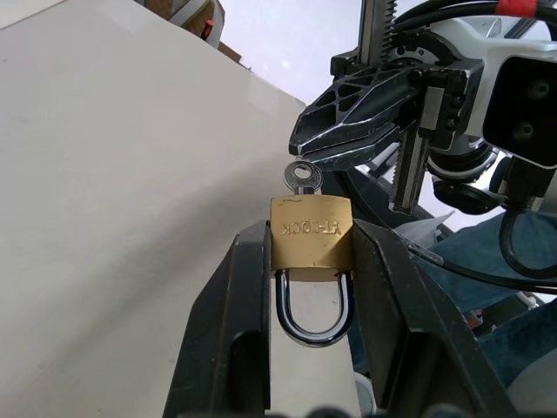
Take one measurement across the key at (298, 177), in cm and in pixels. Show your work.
Physical span ≈ 1.2 cm
Opposite edges: (285, 177), (322, 177)
Span in pixels = 322 − 285 = 37 px
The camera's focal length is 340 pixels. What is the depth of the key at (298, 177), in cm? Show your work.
Depth = focal length × physical span / span in pixels = 340 × 1.2 / 37 = 11.0 cm
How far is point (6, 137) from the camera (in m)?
0.253
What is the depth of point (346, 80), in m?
0.147
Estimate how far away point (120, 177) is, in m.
0.286
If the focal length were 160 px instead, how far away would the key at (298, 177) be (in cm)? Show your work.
Depth = focal length × physical span / span in pixels = 160 × 1.2 / 37 = 5.2 cm
